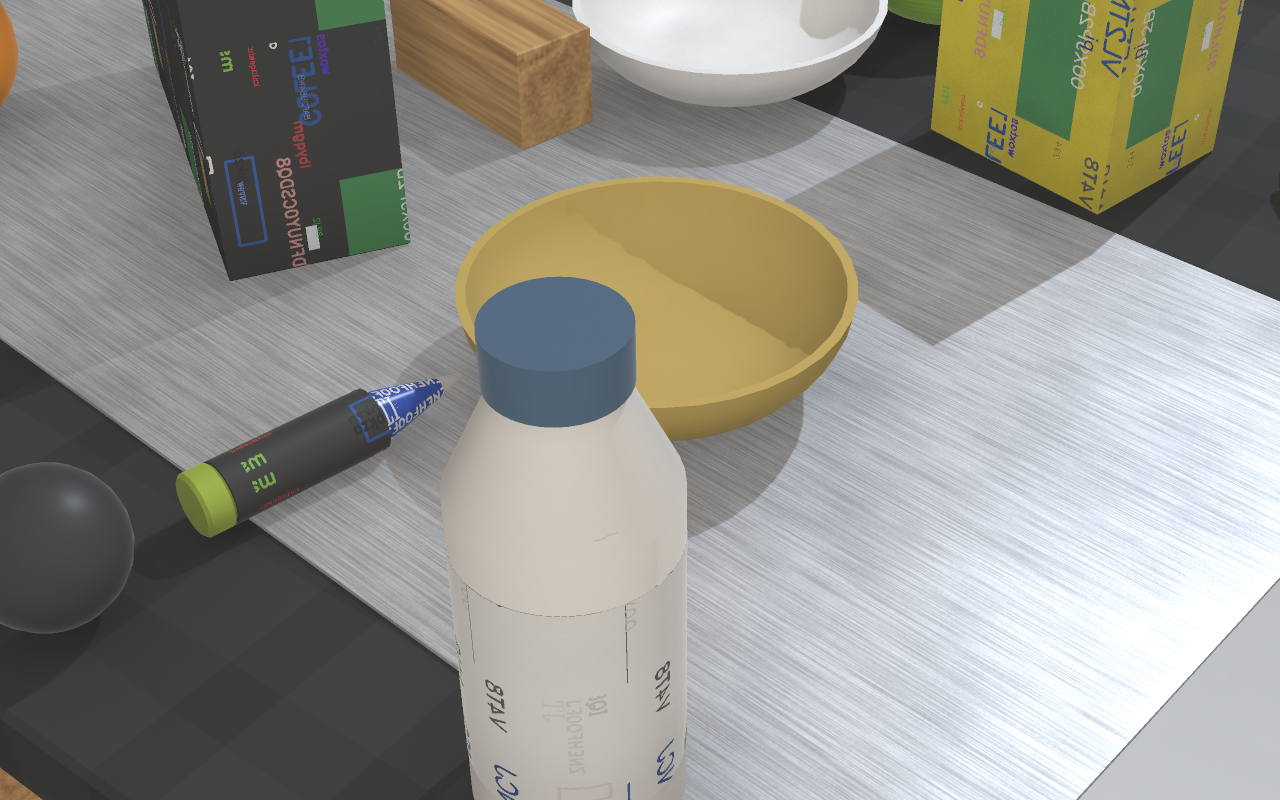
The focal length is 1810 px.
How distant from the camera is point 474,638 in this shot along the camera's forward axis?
1.201ft

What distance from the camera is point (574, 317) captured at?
33.8 centimetres

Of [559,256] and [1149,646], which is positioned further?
[559,256]

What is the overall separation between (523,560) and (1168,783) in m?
1.38

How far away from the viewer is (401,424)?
19.90 inches

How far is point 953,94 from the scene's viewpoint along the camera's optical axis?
2.070 feet

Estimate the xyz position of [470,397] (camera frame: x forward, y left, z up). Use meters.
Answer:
(0.529, 0.049, 0.001)

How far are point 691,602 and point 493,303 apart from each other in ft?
0.47

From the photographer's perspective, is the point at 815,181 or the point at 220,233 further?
the point at 815,181

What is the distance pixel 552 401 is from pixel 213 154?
257mm

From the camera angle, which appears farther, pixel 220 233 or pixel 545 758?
pixel 220 233

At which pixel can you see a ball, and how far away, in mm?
[60,547], 433 mm

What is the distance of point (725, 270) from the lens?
1.832 ft

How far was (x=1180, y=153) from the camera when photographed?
0.62m

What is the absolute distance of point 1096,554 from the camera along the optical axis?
1.553 ft

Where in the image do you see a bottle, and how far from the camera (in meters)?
(567, 557), 0.342 meters

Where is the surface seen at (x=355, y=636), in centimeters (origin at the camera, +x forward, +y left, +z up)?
(45.6, 7.1, -5.9)

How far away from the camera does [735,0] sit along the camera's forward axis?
708 millimetres

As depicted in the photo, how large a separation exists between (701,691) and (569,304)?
5.26 inches
